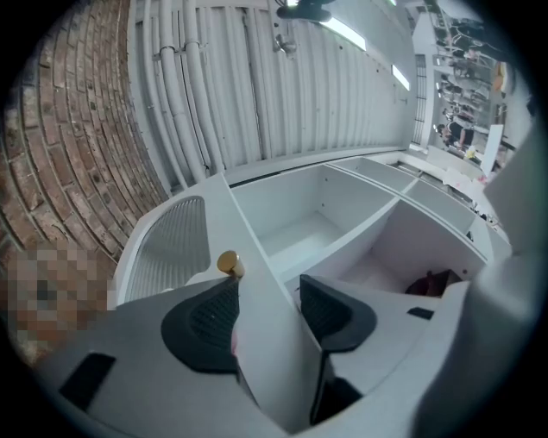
[request] Camera distance of the spot at pixel column 358, row 230? A rough figure will do. Reply in plain English.
[reply] I'd estimate 8 inches.
[request] What distance is the spot at pixel column 383, row 247 from the camera at? A rough figure will do. Reply in plain English.
[reply] Maybe 14 inches.
[request] What's the as-the-crow-flies distance from the spot at pixel column 383, row 247 to the spot at pixel column 358, row 230? A rough figure will do. Reply in plain English.
[reply] Around 11 inches.
[request] What's the camera's distance to the spot at pixel column 246, row 126? A rough figure will do. Reply in plain English.
[reply] Estimated at 43 inches.
[request] In this image, is the spot at pixel column 321, row 260 over 20 inches away from the camera? Reply YES or NO.
[reply] NO
